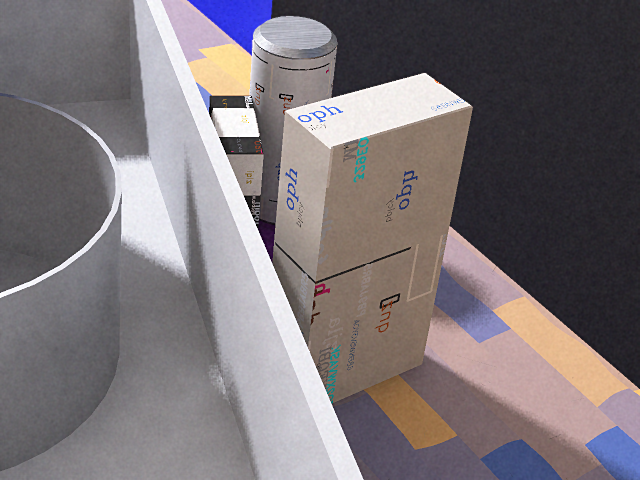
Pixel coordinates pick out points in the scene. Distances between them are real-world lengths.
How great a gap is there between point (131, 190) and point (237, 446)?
247 millimetres

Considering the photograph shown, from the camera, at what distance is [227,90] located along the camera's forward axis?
0.916m

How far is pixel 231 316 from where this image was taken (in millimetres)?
605

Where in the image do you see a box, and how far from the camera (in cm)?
(368, 224), 57.2 cm

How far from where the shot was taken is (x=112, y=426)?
0.611m

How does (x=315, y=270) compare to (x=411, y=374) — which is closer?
(x=315, y=270)

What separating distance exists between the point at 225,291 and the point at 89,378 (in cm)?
8.5

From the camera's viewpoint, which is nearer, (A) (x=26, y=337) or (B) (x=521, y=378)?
(A) (x=26, y=337)

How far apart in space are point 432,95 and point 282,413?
6.99 inches

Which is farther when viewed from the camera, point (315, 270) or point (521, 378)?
point (521, 378)

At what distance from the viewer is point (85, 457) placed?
59.2 cm

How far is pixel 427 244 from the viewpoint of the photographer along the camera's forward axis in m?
0.611

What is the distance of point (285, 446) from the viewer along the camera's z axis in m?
0.520

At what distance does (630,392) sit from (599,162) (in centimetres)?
39.8

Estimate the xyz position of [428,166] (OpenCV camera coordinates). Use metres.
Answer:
(0.055, -0.037, 0.574)

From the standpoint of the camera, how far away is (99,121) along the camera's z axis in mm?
856

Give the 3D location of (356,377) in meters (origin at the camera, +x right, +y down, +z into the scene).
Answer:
(0.021, 0.078, 0.641)

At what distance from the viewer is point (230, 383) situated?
2.054 ft
